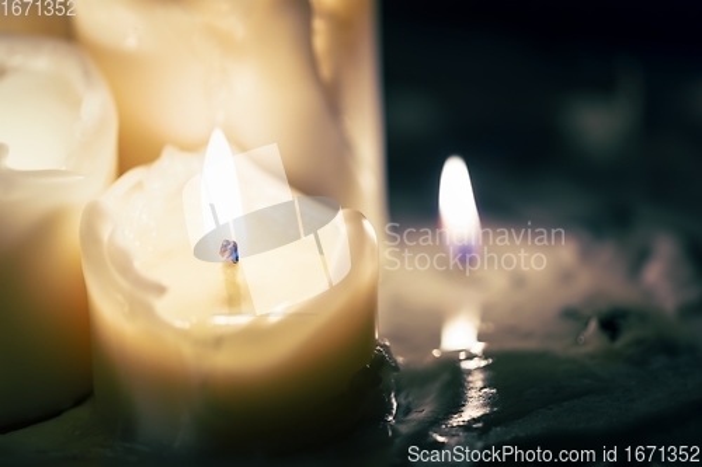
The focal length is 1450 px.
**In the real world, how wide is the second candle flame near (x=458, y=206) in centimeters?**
About 0.9 centimetres

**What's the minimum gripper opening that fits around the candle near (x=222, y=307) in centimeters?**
About 6.4 centimetres

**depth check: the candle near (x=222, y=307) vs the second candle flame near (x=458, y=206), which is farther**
The second candle flame

